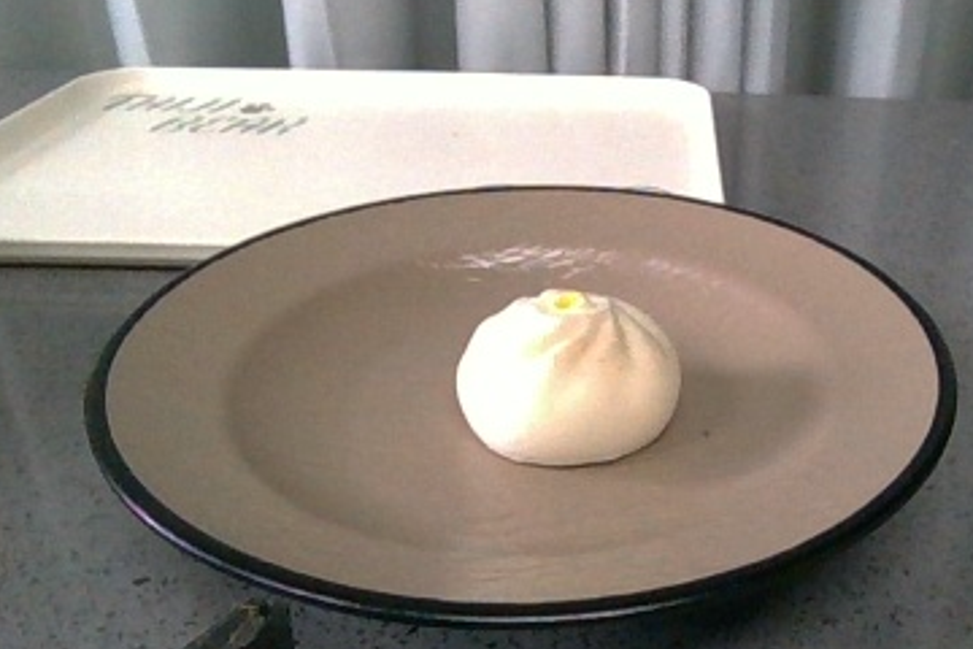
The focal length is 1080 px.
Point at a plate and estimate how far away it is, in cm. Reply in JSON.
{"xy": [274, 417], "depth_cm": 29.2}
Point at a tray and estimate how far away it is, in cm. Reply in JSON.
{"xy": [136, 163], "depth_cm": 55.8}
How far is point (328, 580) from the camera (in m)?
0.210
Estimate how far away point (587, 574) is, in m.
0.215
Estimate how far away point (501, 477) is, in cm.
29.0
